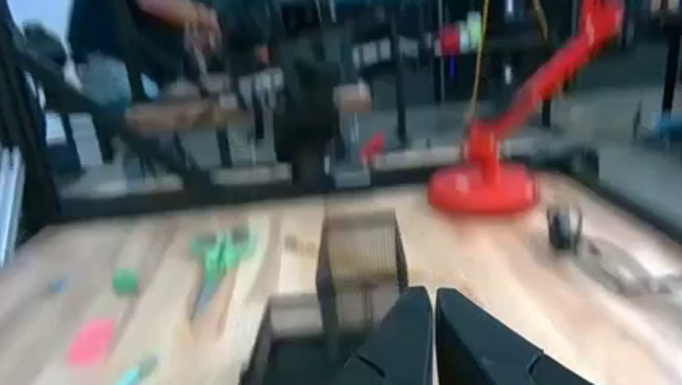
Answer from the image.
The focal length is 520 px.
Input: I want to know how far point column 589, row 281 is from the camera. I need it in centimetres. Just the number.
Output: 45.9
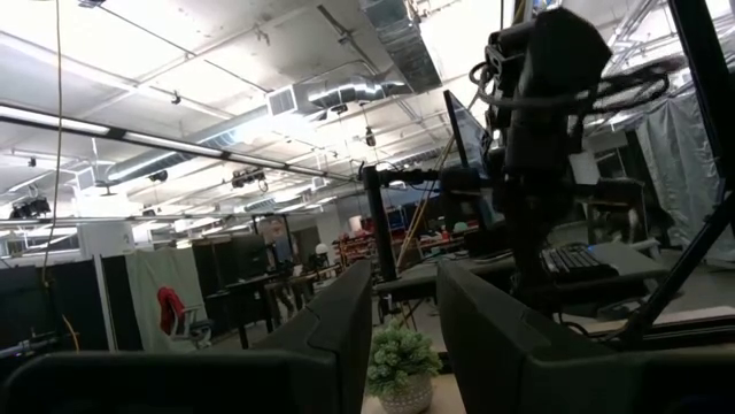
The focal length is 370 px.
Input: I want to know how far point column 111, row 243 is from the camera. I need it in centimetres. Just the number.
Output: 456.3
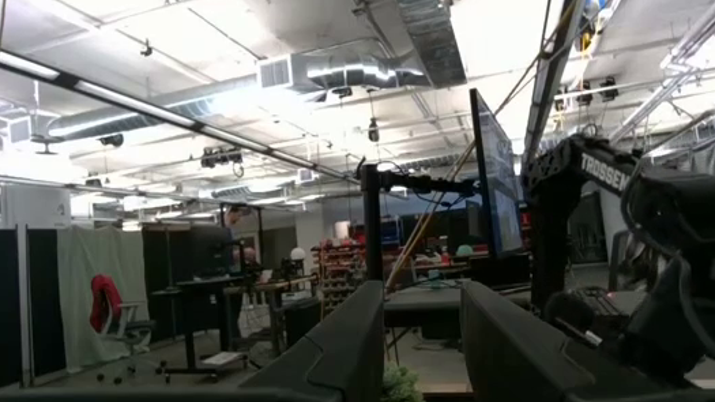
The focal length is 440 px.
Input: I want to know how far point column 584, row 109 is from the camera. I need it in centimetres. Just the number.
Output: 481.3
